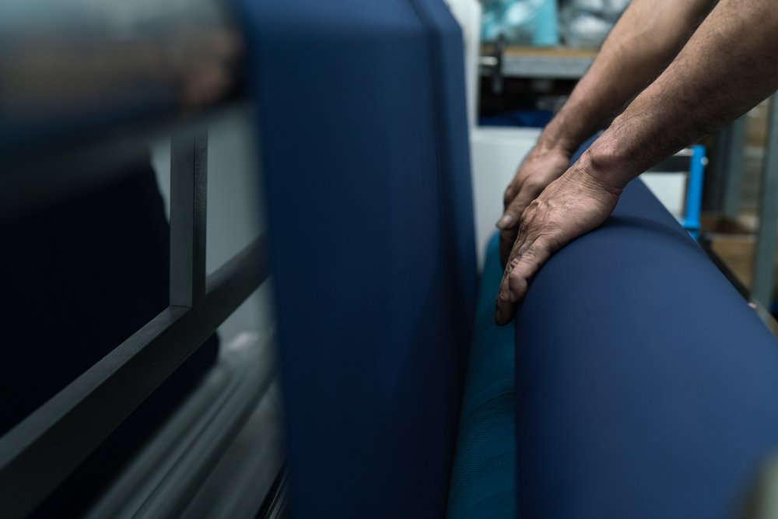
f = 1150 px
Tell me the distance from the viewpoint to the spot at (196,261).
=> 130.0 cm
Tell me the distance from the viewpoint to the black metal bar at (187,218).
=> 125.7 cm
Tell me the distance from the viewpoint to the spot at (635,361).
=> 89.1 cm
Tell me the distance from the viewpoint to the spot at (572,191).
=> 120.5 cm
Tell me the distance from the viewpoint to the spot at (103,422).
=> 112.3 cm
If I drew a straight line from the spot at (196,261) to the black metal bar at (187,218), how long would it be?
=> 6.4 cm
